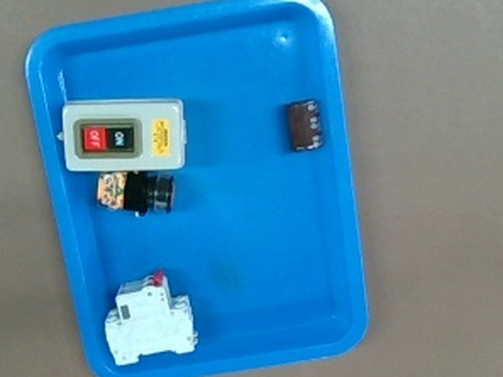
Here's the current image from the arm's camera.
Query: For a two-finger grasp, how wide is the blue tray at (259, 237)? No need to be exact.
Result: Around 26 cm.
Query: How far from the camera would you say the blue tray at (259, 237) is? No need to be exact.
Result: Around 62 cm.
